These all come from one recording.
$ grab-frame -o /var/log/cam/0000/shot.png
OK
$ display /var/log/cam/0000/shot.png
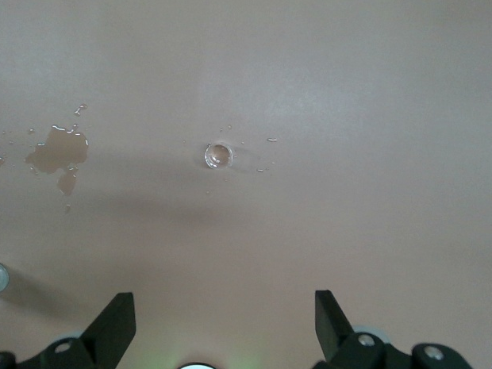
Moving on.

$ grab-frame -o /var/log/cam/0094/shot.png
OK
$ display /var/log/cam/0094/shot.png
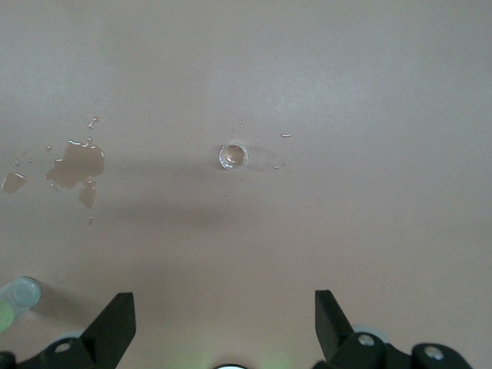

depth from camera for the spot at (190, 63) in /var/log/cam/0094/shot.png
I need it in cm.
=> 58.6 centimetres.
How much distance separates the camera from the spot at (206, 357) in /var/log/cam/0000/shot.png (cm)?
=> 70.9 centimetres.
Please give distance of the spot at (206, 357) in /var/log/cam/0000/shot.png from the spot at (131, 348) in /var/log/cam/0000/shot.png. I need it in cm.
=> 17.2 centimetres.
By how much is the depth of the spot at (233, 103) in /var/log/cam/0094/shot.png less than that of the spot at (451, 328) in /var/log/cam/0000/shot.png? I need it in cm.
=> 11.3 centimetres.
